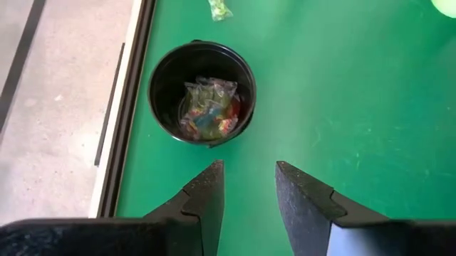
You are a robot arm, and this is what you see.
How far across, left or right, is the black bowl at <201, 92> from the jaws (cm)? Positive means right.
-6
How much does the wrist need to advance for the fingertips to be even with the black bowl at <201, 92> (cm)?
29
